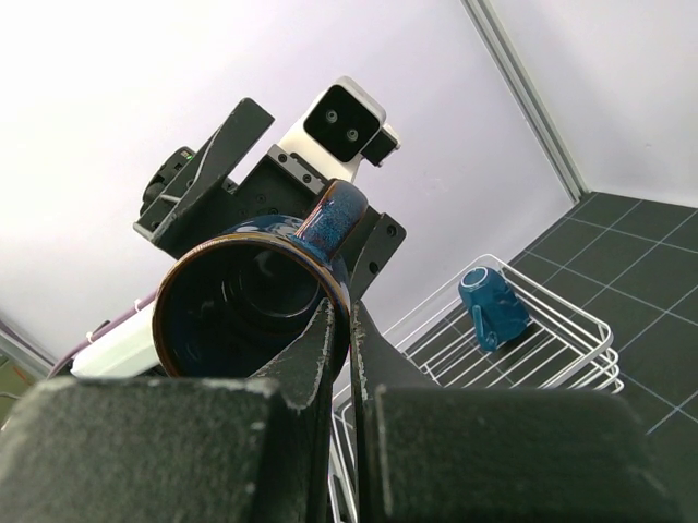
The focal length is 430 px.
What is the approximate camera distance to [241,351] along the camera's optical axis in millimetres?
172

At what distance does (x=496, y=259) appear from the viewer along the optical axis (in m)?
0.911

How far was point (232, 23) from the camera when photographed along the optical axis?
705 millimetres

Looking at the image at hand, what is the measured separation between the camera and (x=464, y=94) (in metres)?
0.823

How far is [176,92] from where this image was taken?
716 millimetres

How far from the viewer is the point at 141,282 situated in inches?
31.14

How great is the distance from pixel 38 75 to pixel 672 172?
1027 millimetres

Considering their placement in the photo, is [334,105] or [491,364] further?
[491,364]

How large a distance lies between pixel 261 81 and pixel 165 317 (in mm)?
687

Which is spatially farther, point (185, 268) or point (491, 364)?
point (491, 364)

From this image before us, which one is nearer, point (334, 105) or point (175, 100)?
point (334, 105)

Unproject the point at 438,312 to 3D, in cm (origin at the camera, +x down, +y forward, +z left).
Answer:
(10.8, 90.1, -18.6)

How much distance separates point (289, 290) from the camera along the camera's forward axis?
7.35 inches

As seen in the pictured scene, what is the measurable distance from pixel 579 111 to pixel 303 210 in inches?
27.78

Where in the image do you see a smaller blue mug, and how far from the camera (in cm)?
(493,308), 66.6 cm

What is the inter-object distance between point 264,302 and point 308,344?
0.082 metres

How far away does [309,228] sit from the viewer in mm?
148

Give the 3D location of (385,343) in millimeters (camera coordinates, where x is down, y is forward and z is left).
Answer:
(21, 108, -9)
